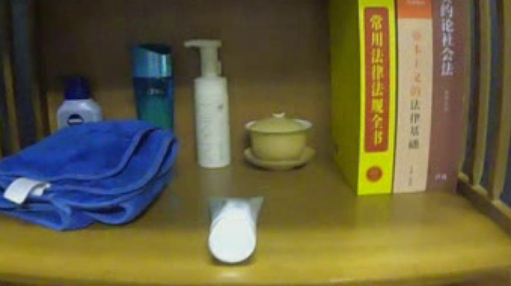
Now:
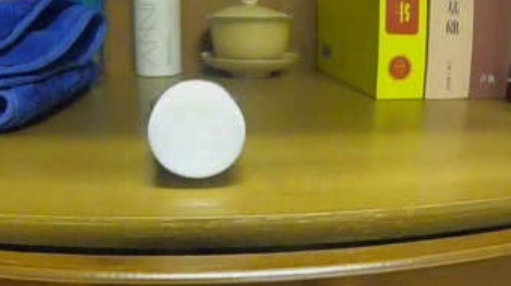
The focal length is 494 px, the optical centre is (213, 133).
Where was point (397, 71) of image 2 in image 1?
[372, 176]
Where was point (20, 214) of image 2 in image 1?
[148, 280]
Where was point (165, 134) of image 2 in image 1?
[215, 239]
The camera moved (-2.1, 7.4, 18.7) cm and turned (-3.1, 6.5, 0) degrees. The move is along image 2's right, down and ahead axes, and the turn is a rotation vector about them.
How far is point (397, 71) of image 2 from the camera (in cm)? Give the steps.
Same point in image 1: (372, 176)
Lens distortion: too large to triangulate
Estimated depth ≈ 33.5 cm
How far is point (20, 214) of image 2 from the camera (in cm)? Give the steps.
Same point in image 1: (148, 280)
Lens distortion: too large to triangulate
Estimated depth ≈ 15.7 cm
